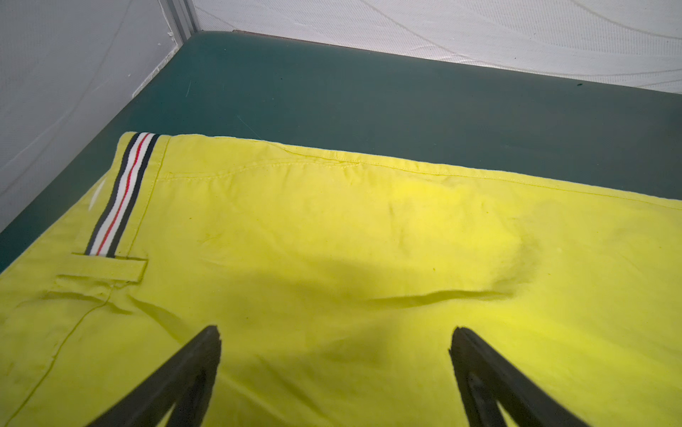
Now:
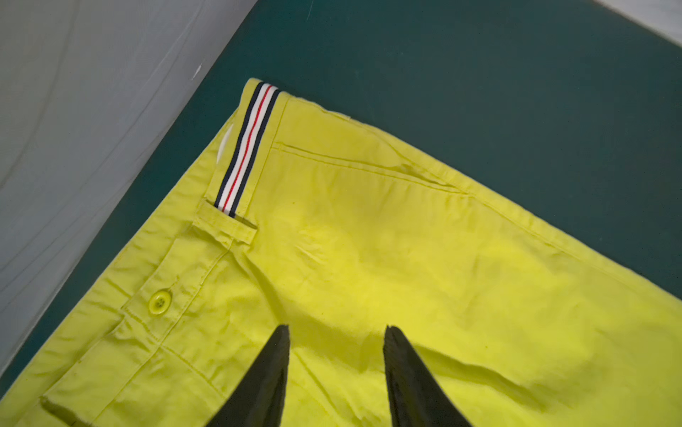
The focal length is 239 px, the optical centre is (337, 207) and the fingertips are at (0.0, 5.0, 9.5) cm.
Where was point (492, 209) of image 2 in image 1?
[383, 166]
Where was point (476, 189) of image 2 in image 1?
[365, 157]
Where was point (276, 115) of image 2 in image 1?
[159, 150]
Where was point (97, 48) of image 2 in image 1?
out of view
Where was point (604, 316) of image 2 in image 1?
[507, 206]
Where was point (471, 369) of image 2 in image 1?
[431, 296]
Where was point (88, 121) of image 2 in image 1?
out of view
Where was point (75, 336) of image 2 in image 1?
out of view
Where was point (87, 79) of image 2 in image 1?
out of view
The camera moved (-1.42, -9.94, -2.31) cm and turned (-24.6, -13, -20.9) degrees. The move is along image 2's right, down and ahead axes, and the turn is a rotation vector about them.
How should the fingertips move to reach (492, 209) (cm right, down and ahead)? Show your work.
Match in image 1: (383, 166)
Lens distortion: small
Corrected for the turn = (383, 166) rotated by (24.6, 13, 20.9) degrees = (494, 75)
Parallax in y = 75 - 209 = -134 px
Pixels from centre = 75 - 207 = -132 px
Depth = (focal length * move down - pixels from centre * move ahead) / parallax = (239 * (-9.94) - (-132) * (-2.31)) / (-134) = (-2375.66 - 304.92) / (-134) = -2680.58 / (-134) = 20.0 cm
Right of the camera = (x - centre x) * depth / focal length = (492 - 337) * 20.0 / 239 = 13.0 cm
Down from the camera = (y - centre y) * depth / focal length = (209 - 207) * 20.0 / 239 = 0.2 cm
From the fingertips = (right, down, depth) - fingertips = (13.0, 0.2, 20.0) - (0.0, 5.0, 9.5) = (13.0, -4.8, 10.5) cm
Between the fingers? no
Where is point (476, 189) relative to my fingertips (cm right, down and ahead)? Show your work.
Match in image 1: (365, 157)
Lens distortion: small
Corrected for the turn = (365, 157) rotated by (24.6, 13, 20.9) degrees = (478, 55)
Parallax in y = 55 - 189 = -134 px
Pixels from centre = 55 - 207 = -152 px
Depth = (focal length * move down - pixels from centre * move ahead) / parallax = (239 * (-9.94) - (-152) * (-2.31)) / (-134) = (-2375.66 - 351.12) / (-134) = -2726.78 / (-134) = 20.3 cm
Right of the camera = (x - centre x) * depth / focal length = (476 - 337) * 20.3 / 239 = 11.8 cm
Down from the camera = (y - centre y) * depth / focal length = (189 - 207) * 20.3 / 239 = -1.5 cm
From the fingertips = (right, down, depth) - fingertips = (11.8, -1.5, 20.3) - (0.0, 5.0, 9.5) = (11.8, -6.5, 10.8) cm
Between the fingers? no
